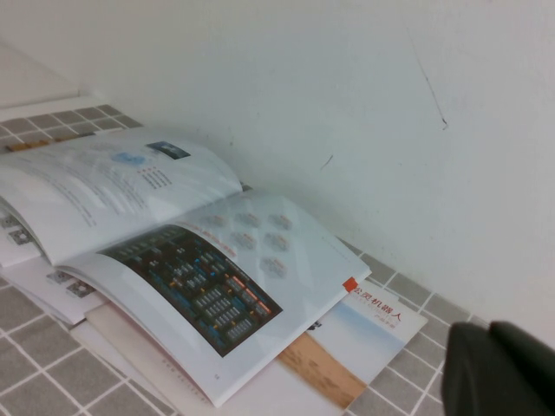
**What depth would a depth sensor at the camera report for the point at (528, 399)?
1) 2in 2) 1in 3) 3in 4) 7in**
3) 3in

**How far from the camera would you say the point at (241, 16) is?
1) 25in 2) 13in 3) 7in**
1) 25in

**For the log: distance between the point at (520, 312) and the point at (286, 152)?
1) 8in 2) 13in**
2) 13in

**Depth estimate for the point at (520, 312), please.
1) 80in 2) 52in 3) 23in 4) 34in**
3) 23in

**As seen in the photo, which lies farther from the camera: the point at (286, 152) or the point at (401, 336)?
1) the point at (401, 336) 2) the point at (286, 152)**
2) the point at (286, 152)

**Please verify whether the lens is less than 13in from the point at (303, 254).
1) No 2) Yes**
1) No

